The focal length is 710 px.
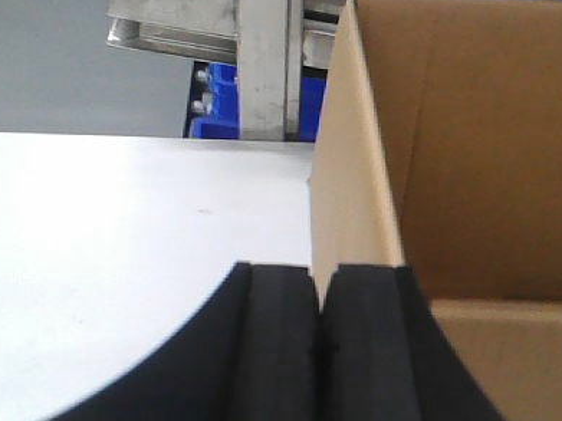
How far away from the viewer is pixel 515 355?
0.674ft

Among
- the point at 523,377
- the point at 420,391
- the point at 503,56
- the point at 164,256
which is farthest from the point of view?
the point at 164,256

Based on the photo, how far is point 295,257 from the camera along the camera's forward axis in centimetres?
62.9

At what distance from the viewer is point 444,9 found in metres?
0.404

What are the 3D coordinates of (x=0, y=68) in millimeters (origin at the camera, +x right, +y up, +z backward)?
(-963, 492, -2454)

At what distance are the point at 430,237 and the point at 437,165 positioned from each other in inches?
2.62

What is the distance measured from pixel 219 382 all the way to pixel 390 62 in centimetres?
37.1

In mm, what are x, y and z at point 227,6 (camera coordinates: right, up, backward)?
(-56, 216, -735)

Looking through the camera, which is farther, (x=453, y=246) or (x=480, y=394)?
(x=453, y=246)

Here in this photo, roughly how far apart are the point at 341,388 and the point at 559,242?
48.3cm

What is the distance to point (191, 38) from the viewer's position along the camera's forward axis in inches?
30.38

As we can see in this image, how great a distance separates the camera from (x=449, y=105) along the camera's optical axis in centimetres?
44.8

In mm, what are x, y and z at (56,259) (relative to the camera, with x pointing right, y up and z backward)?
(-189, -40, -611)

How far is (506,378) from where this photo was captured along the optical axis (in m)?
0.212

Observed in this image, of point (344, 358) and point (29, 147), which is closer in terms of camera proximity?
point (344, 358)

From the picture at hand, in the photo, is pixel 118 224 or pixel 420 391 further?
pixel 118 224

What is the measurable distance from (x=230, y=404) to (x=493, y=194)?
44.8 centimetres

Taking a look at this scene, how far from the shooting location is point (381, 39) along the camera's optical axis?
1.366ft

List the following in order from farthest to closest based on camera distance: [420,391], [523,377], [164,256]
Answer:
[164,256] > [523,377] > [420,391]

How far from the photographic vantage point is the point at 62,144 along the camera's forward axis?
0.748 m

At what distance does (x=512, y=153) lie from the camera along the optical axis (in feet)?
1.546

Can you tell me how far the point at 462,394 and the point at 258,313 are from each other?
3.0cm

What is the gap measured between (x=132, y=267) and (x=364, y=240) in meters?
0.386
